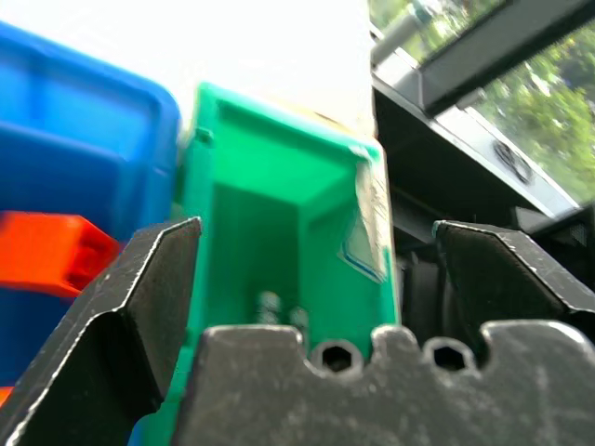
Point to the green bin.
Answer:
[271, 224]

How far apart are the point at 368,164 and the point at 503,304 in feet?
0.59

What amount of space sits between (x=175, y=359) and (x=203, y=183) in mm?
114

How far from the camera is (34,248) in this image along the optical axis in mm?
162

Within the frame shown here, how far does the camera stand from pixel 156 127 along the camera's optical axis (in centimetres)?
19.2

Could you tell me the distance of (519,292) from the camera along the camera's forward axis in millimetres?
68

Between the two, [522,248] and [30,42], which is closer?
[522,248]

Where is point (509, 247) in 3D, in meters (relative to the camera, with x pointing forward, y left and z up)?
(0.072, -0.043, -0.005)

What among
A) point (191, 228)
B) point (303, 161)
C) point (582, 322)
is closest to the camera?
point (582, 322)

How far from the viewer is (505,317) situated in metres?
0.07

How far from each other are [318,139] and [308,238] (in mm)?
83

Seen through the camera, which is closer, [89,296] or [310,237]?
[89,296]

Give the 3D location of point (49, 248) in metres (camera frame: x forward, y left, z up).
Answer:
(0.162, 0.108, -0.012)

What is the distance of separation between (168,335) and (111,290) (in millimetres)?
15

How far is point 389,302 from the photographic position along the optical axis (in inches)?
8.16

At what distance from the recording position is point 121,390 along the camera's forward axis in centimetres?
6.2

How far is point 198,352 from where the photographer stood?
0.05 metres

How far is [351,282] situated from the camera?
232 mm
